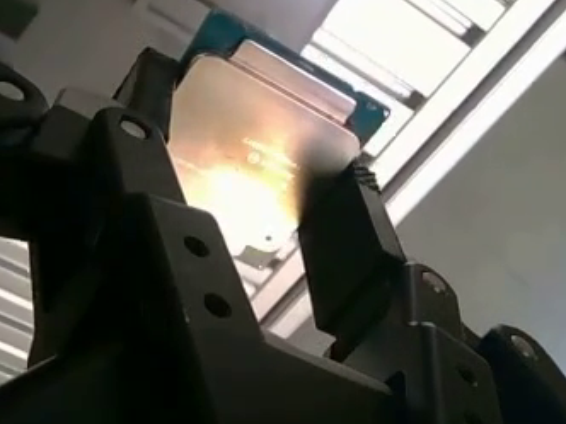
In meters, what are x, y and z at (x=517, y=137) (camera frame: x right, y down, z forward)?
(0.444, -0.145, 1.313)

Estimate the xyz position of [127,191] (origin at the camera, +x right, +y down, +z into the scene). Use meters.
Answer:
(-0.021, -0.003, 0.090)

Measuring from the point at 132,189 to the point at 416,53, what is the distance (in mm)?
246

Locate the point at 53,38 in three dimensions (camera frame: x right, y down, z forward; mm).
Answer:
(-101, -77, 285)

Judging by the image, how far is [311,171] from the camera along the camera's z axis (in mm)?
143

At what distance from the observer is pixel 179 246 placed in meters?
0.083

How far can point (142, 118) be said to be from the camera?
0.370 feet

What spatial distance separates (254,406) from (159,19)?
23.3 cm

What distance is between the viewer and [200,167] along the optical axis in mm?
137

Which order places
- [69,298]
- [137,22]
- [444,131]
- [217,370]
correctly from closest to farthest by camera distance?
1. [217,370]
2. [69,298]
3. [137,22]
4. [444,131]

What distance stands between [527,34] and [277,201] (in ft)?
0.714

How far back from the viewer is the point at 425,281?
120mm

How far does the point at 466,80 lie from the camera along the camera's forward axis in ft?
1.058

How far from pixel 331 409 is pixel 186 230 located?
28 mm

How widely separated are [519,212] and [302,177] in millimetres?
1362

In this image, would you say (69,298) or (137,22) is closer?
(69,298)

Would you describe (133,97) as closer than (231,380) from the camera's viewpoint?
No

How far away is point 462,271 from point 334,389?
1.475 m

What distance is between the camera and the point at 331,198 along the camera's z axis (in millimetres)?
143

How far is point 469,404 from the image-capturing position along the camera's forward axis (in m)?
0.089

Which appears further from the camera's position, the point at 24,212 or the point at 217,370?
the point at 24,212

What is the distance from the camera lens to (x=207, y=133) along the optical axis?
0.440 ft

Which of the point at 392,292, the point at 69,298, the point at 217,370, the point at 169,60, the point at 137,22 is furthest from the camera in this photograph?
the point at 137,22
